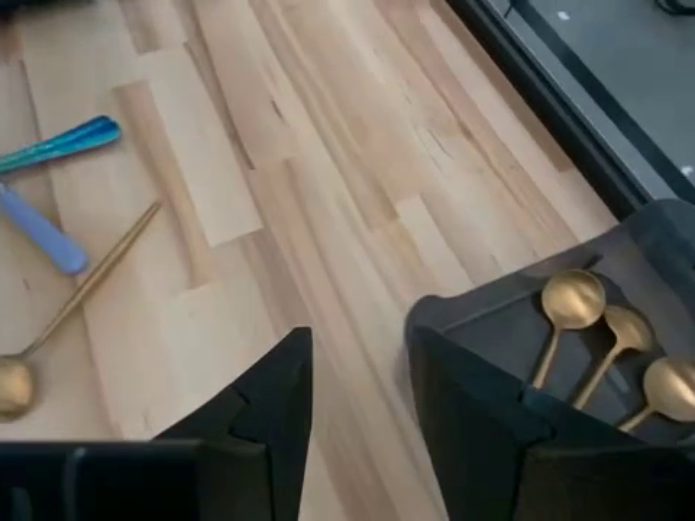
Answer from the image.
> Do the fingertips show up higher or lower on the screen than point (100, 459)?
Higher.
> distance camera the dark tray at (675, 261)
Approx. 28.5 cm.
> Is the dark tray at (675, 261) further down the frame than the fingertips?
No.
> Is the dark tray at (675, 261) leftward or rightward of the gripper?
Right.
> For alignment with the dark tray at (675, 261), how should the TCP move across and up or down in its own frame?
Right: 20.3 cm / down: 4.4 cm.
